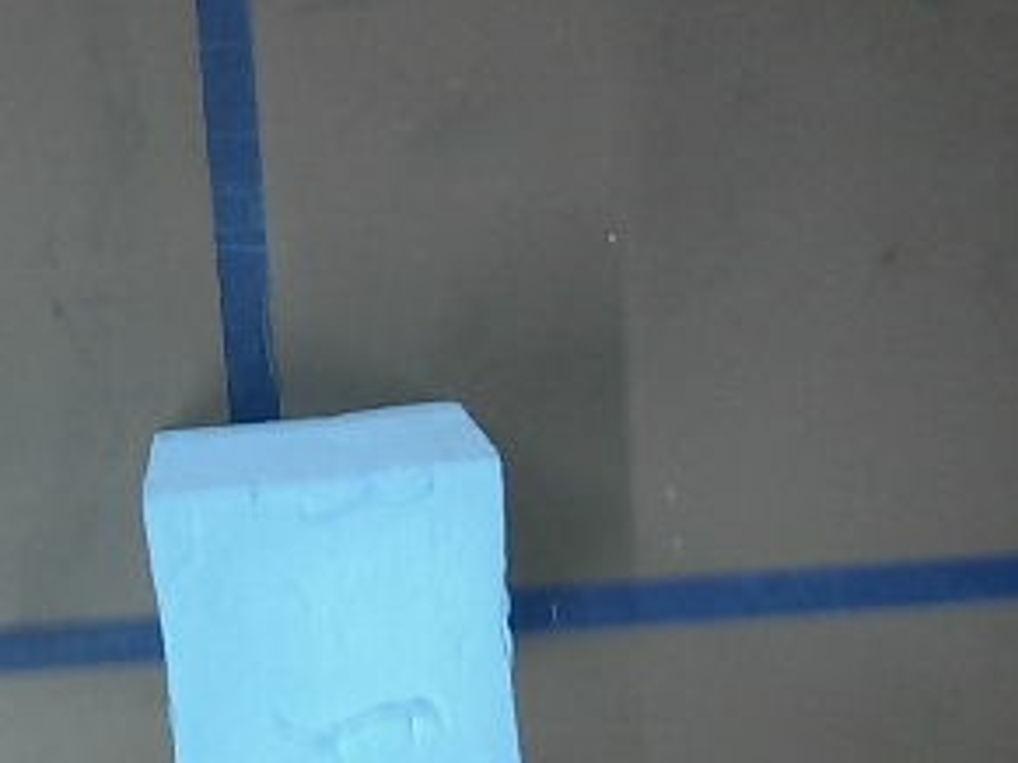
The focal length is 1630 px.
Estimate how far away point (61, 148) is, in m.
0.306
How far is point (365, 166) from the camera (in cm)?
30.7
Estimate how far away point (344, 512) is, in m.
0.265
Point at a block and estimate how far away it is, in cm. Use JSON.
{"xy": [323, 551], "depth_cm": 26.7}
